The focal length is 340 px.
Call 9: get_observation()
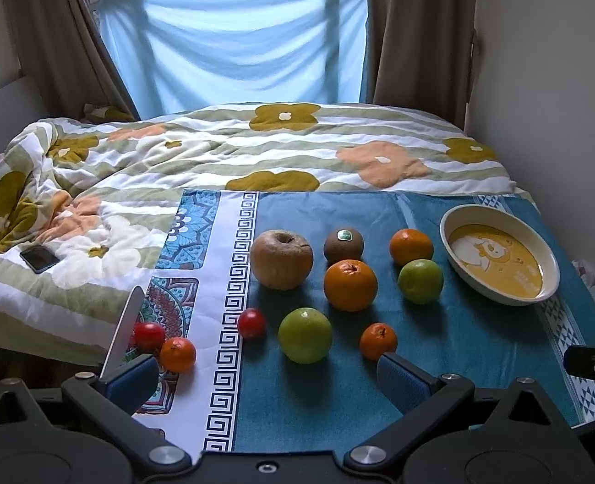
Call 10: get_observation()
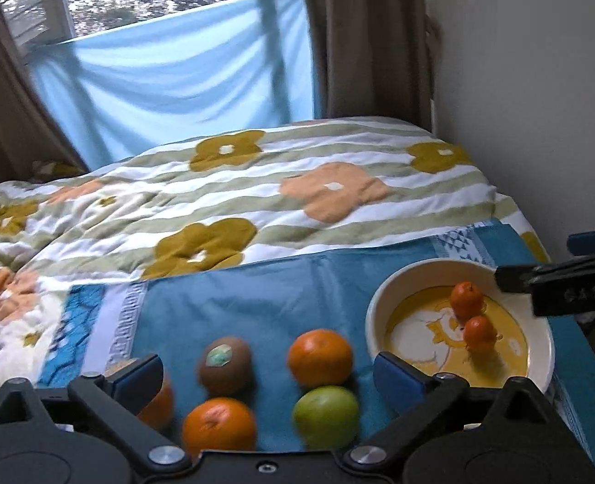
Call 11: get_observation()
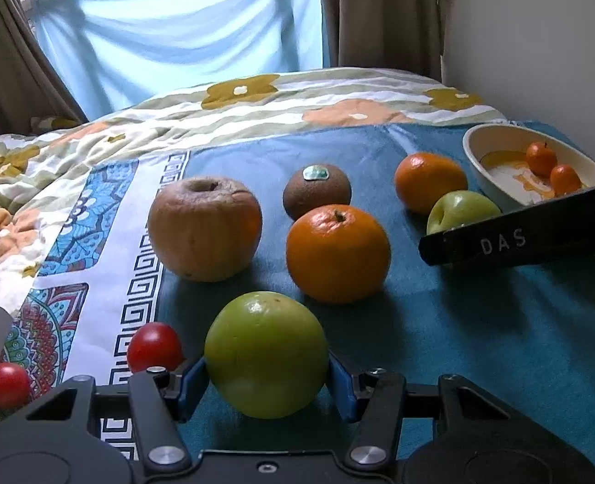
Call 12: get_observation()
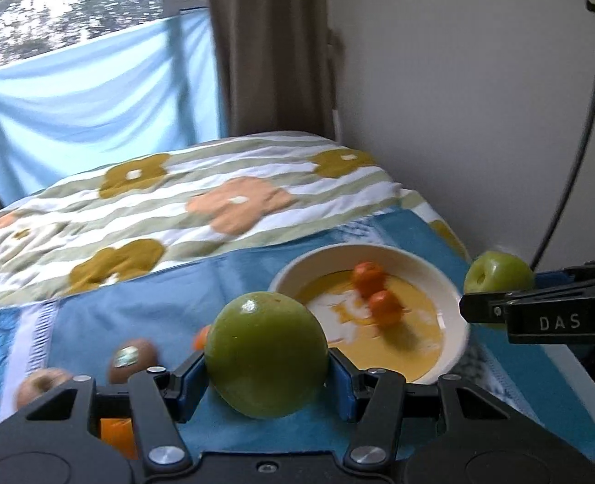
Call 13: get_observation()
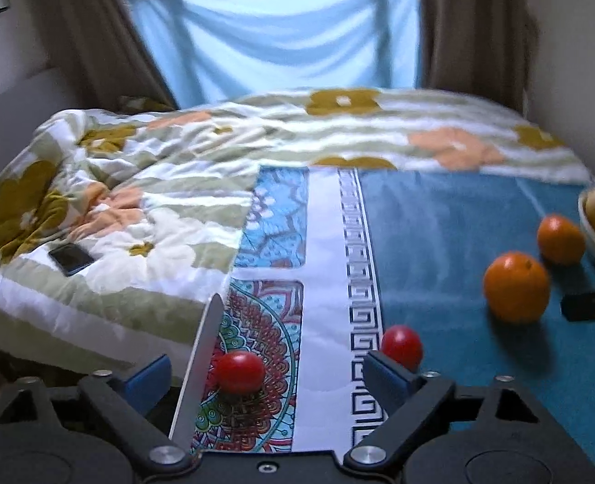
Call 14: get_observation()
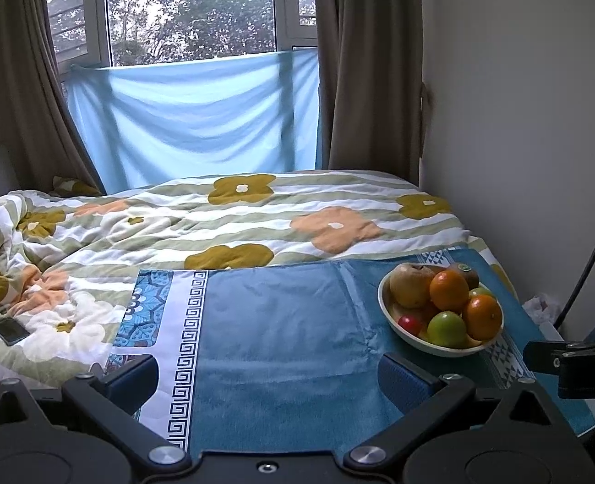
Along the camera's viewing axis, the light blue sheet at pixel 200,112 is 65.6 inches out.
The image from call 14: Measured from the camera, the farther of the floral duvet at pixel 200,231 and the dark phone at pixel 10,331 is the floral duvet.
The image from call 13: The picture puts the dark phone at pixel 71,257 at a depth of 26.6 inches.
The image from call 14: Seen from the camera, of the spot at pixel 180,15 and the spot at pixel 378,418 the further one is the spot at pixel 180,15.
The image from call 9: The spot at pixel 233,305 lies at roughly 15.7 inches from the camera.
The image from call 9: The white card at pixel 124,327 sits 13.1 inches from the camera.
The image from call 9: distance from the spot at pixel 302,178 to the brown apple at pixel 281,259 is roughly 25.1 inches
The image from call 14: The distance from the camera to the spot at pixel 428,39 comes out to 55.3 inches.
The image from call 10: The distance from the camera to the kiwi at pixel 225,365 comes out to 11.5 inches.
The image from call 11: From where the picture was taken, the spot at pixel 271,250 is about 9.7 inches away.
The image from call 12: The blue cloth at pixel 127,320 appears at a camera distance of 14.1 inches.
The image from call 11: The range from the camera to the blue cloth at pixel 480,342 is 6.9 inches.
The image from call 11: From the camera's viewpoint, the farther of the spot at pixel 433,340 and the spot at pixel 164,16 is the spot at pixel 164,16.
